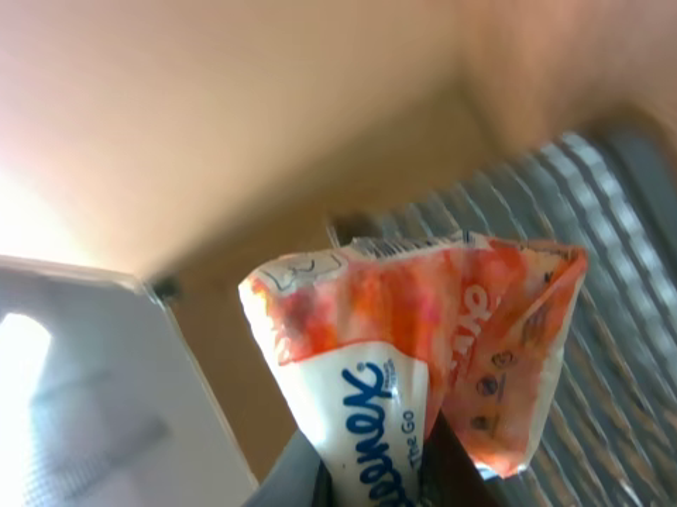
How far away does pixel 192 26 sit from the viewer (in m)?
0.464

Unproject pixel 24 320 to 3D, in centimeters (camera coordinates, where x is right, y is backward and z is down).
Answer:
(-120.7, -187.1, 26.0)

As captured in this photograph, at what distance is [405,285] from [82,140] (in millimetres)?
571

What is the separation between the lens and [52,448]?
74.02 inches

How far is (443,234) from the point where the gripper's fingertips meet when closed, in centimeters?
30.0

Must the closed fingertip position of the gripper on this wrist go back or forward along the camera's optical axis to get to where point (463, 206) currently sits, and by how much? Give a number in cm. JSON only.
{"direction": "forward", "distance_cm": 29.1}

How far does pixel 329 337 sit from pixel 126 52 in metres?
0.485

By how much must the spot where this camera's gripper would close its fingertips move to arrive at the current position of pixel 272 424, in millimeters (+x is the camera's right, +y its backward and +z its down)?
(-140, -864, 319)

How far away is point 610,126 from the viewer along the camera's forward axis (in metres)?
0.407

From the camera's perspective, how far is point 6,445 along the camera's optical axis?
5.581 ft

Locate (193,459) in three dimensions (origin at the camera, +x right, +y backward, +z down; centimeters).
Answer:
(-76.7, -252.3, 111.0)

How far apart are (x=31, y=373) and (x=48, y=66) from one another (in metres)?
1.810

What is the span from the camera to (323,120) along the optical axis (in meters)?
0.756

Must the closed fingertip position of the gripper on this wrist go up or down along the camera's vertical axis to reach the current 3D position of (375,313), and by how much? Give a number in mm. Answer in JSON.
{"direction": "up", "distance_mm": 25}

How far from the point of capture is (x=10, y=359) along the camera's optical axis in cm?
178.5

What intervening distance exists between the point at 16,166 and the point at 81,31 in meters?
0.200

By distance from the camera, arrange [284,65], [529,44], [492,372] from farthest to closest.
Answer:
[284,65]
[529,44]
[492,372]

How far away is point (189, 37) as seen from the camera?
0.477m

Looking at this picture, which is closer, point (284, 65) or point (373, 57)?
point (284, 65)

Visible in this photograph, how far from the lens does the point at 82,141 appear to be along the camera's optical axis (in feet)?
1.780

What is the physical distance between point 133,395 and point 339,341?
8.467 ft

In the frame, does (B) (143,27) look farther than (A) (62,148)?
No

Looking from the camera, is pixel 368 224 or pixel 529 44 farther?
pixel 529 44

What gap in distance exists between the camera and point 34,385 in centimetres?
186.4

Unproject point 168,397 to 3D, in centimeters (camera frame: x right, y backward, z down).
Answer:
(-89.3, -251.1, 76.8)

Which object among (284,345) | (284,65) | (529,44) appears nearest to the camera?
(284,345)

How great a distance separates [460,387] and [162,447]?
2.699 meters
